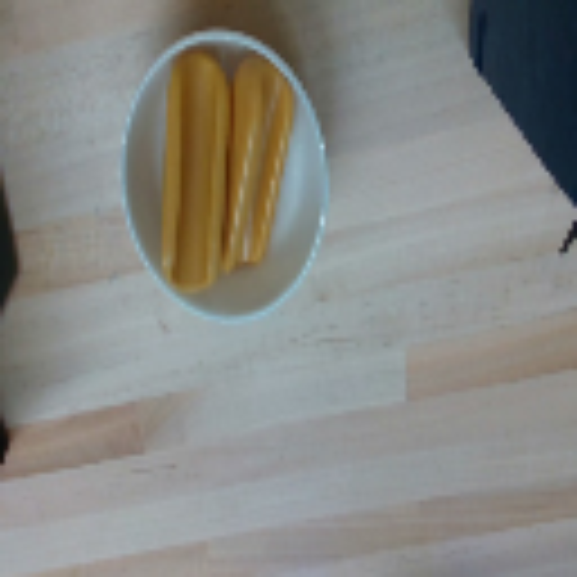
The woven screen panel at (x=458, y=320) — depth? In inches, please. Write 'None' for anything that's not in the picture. None
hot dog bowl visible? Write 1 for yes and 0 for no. 1
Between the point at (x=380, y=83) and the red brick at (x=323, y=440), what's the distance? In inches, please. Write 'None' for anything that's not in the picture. None
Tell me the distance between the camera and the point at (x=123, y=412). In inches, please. around 16.2 inches
